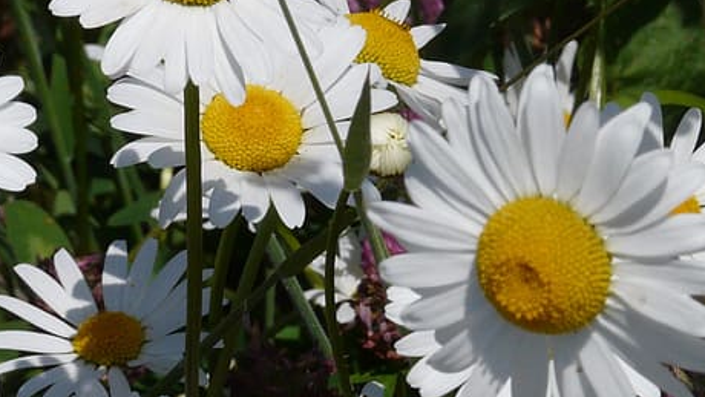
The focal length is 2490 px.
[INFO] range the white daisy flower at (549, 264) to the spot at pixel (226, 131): 0.095 m
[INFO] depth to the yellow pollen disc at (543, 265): 0.313 m
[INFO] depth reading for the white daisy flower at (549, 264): 0.313 m
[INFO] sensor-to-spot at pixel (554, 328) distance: 0.317 m
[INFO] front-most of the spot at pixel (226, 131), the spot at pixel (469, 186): the spot at pixel (469, 186)
